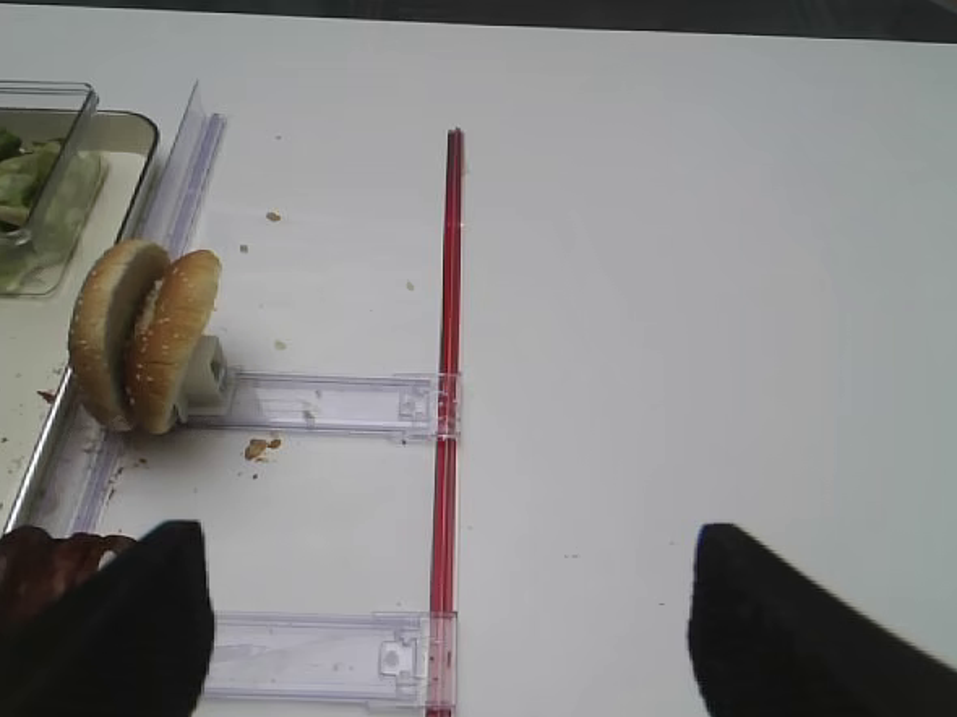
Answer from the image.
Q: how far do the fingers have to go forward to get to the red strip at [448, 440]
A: 0.257 m
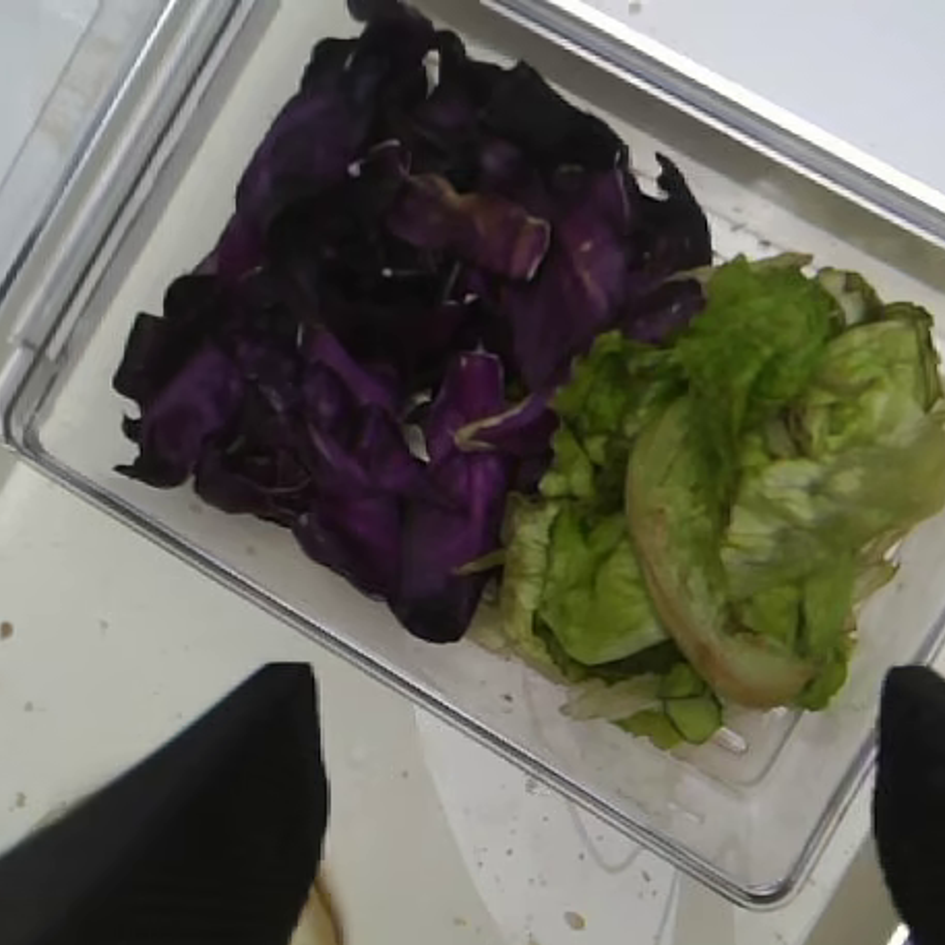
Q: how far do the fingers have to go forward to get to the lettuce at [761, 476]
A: 0.095 m
